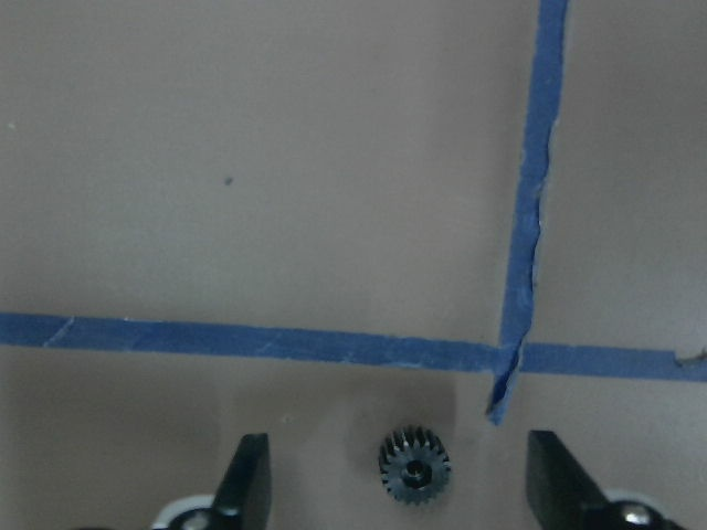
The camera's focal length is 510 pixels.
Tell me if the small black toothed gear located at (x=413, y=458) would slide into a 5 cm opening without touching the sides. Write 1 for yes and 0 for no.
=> 1
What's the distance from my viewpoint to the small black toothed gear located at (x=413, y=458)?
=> 15.9 cm
